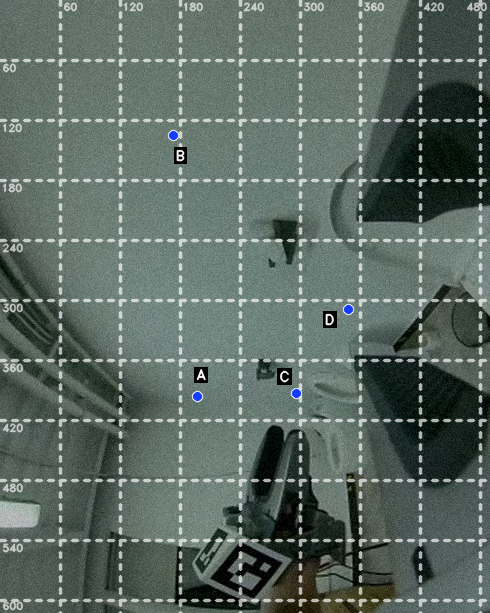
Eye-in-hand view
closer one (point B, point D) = Point B
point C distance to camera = 2.317 meters
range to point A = 2.458 meters
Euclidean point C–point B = 2.371 meters
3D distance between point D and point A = 1.908 meters
